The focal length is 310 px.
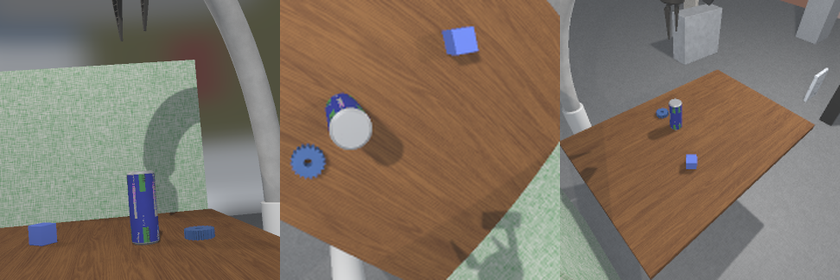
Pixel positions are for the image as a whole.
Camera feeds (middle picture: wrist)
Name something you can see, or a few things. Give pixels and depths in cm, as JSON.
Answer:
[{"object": "can", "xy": [348, 122], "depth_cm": 36.0}, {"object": "gear", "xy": [308, 167], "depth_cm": 47.6}, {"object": "block", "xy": [460, 40], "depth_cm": 47.4}]

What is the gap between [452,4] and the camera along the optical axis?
494mm

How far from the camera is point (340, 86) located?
474 millimetres

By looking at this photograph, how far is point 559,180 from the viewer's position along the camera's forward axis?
2.313ft

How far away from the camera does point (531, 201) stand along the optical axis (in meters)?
0.74

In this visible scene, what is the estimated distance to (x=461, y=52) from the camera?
480 mm

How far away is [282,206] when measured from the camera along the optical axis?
1.634 feet

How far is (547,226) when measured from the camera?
2.157 ft
